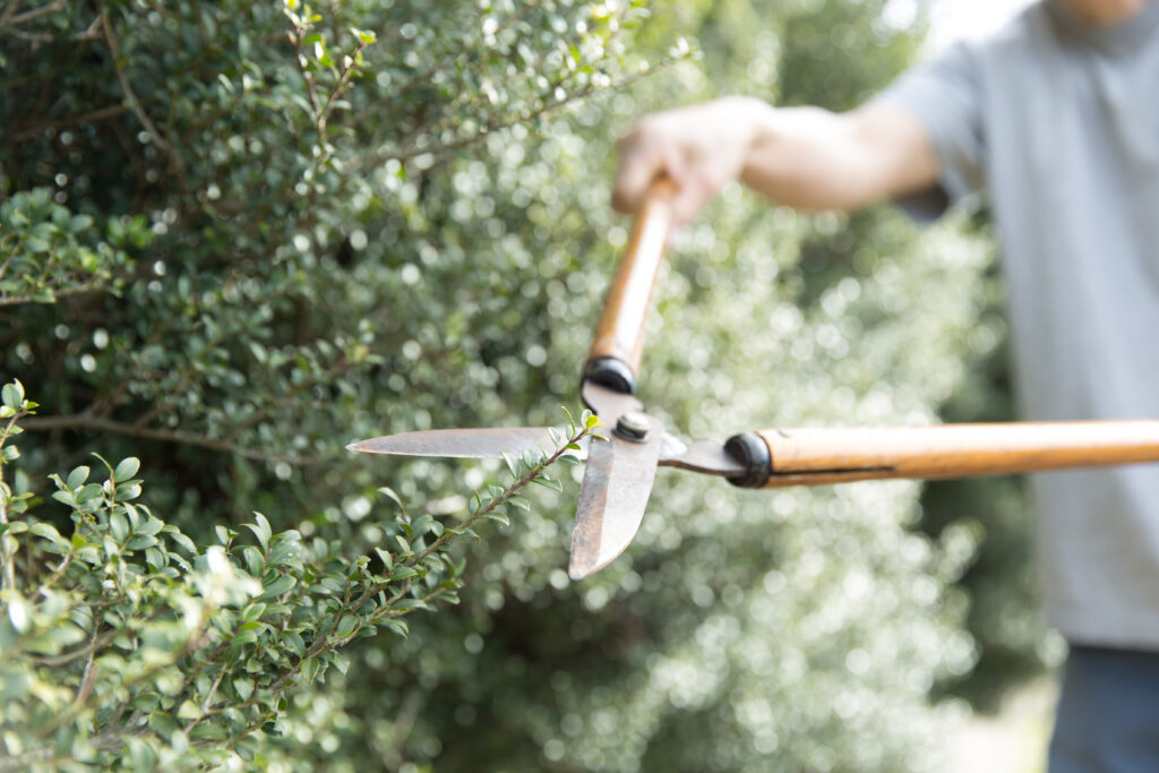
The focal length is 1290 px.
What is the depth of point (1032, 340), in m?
1.592
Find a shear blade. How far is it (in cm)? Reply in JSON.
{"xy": [461, 443], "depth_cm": 92.3}
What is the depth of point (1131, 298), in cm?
149.3
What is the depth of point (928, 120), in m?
1.596
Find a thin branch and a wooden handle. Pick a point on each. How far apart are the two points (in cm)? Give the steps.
Thin branch: pixel (138, 103), depth ≈ 103.0 cm
Wooden handle: pixel (633, 293), depth ≈ 110.5 cm
Offset across the image ≈ 42.4 cm
Depth offset = 110.5 - 103.0 = 7.5 cm
Total distance = sqrt(offset across the image^2 + depth offset^2) = sqrt(42.4^2 + 7.5^2) = 43.1 cm
